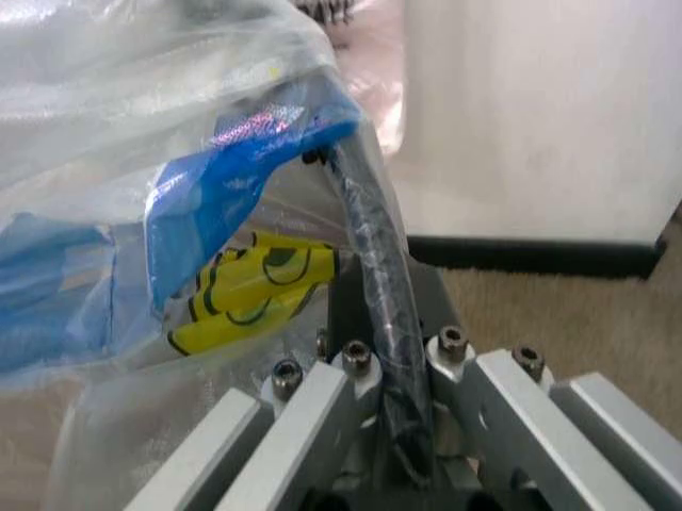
Depth to the spot at pixel (559, 38), please.
a: 64.8 cm b: 33.5 cm
b

Depth to the spot at pixel (555, 281), please.
a: 30.8 cm b: 49.4 cm
b

Depth to the spot at pixel (606, 329), please.
a: 44.8 cm b: 22.5 cm c: 89.0 cm
a

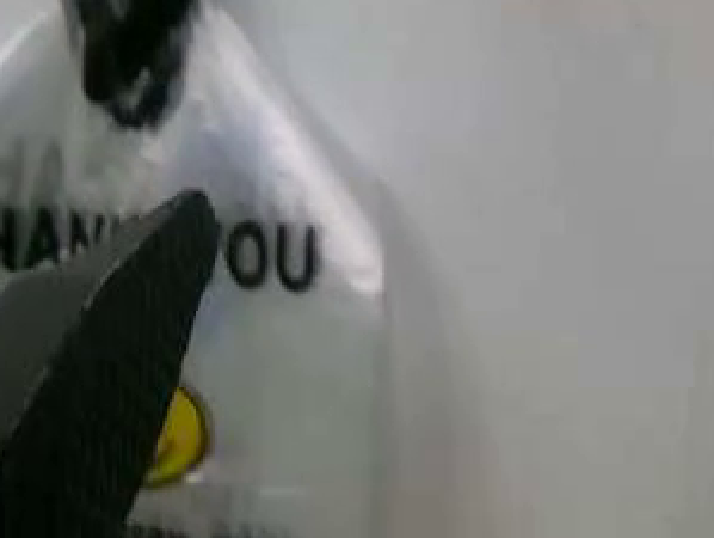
Depth to the spot at pixel (507, 316), please.
a: 136.7 cm b: 83.9 cm c: 51.5 cm
c

Depth to the spot at pixel (376, 25), please.
a: 49.7 cm b: 17.1 cm c: 29.1 cm
a

Depth to the spot at pixel (407, 321), please.
a: 52.0 cm b: 103.9 cm
a

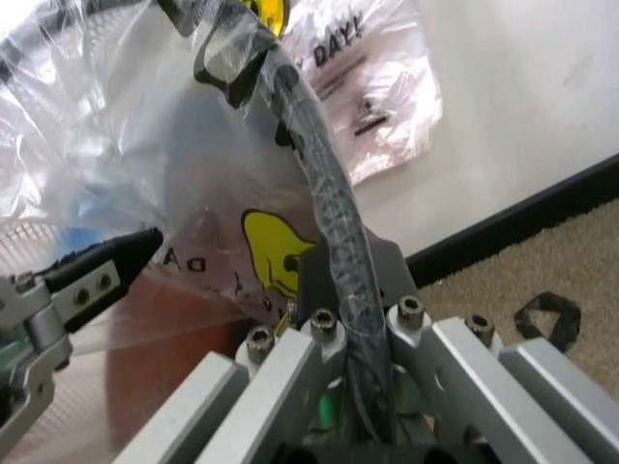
Depth to the spot at pixel (507, 264), please.
a: 21.4 cm b: 43.5 cm
b

Depth to the spot at pixel (496, 195), please.
a: 42.5 cm b: 28.7 cm c: 13.1 cm d: 19.4 cm
a

Depth to the spot at pixel (591, 201), please.
a: 64.1 cm b: 41.1 cm c: 100.0 cm d: 26.4 cm
b

